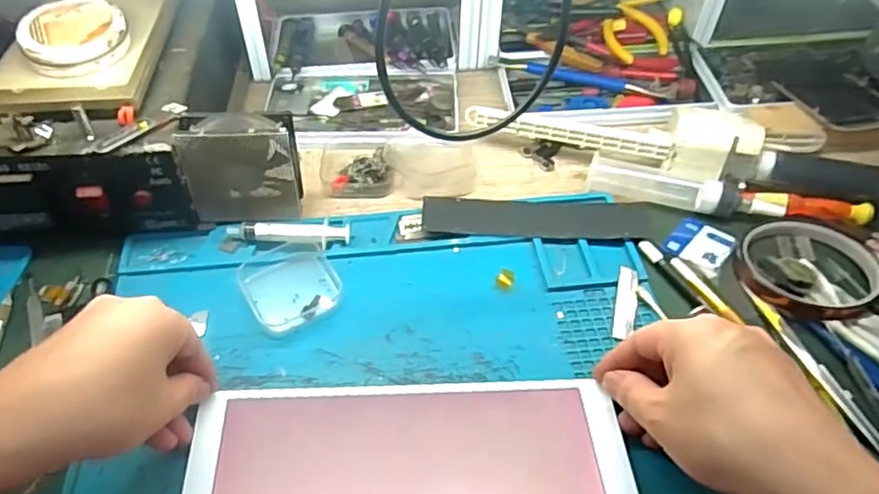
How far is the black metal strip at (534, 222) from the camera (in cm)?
46.1
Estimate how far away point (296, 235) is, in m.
0.454
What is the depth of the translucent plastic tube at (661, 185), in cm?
46.7
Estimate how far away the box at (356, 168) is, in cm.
51.3
